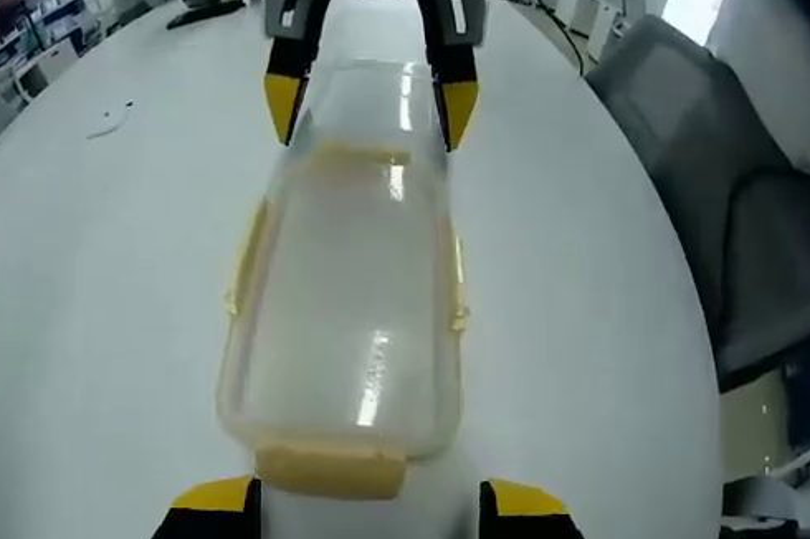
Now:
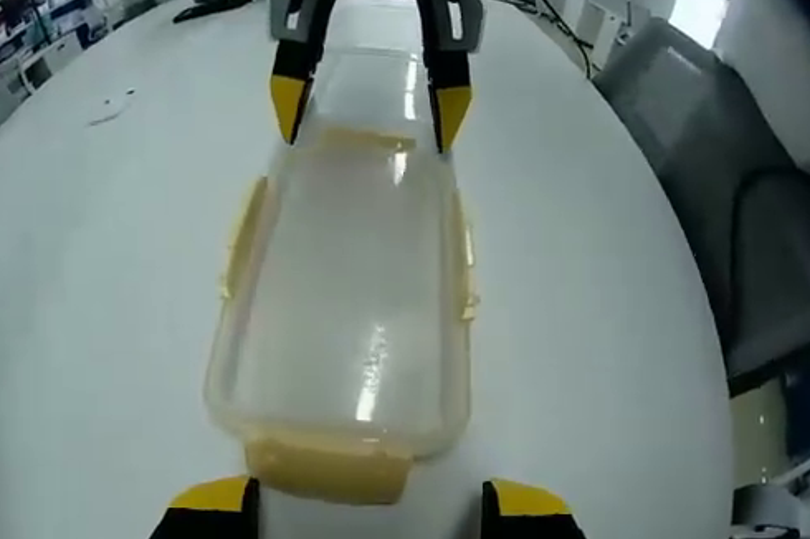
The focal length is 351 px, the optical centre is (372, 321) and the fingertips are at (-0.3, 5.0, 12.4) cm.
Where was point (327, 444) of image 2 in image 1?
[330, 448]
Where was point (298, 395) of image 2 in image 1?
[302, 404]
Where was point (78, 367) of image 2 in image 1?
[89, 379]
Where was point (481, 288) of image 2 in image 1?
[471, 300]
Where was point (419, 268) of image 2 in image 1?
[413, 281]
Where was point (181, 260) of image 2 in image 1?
[188, 276]
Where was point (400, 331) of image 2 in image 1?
[397, 340]
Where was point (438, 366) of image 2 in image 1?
[432, 374]
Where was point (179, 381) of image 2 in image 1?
[190, 392]
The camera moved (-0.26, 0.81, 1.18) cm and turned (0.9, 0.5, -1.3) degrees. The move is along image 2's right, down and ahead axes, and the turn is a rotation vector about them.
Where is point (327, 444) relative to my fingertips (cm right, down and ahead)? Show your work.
Same point in image 1: (330, 448)
Lens distortion: small
Without the rotation = (330, 448) rotated by (-0.9, -0.5, 1.3) degrees = (324, 453)
Disparity in y = 453 - 444 = 9 px, too small to triangulate
Estimated depth ≈ 12.9 cm
Right of the camera ≈ -1.7 cm
Down from the camera ≈ 4.8 cm
From the fingertips = (right, down, depth) - fingertips = (-1.7, 4.8, 12.9) - (-0.3, 5.0, 12.4) = (-1.4, -0.2, 0.5) cm
If I closed now, would that point be between the fingertips? yes
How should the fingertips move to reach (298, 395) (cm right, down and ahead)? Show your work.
Same point in image 1: (302, 404)
Lens distortion: small
Without the rotation = (302, 404) rotated by (-0.9, -0.5, 1.3) degrees = (297, 408)
Disparity in y = 408 - 395 = 13 px
Pixels from centre = 408 - 321 = 87 px
Depth = (focal length × move down - pixels from centre × move ahead) / disparity = (351 × 0.81 - 87 × 1.18) / 13 = (284.31 - 102.66) / 13 = 181.65 / 13 = 14.0 cm
Right of the camera ≈ -3.0 cm
Down from the camera ≈ 3.1 cm
From the fingertips = (right, down, depth) - fingertips = (-3.0, 3.1, 14.0) - (-0.3, 5.0, 12.4) = (-2.7, -1.9, 1.6) cm
If I closed now, would that point be between the fingertips? no
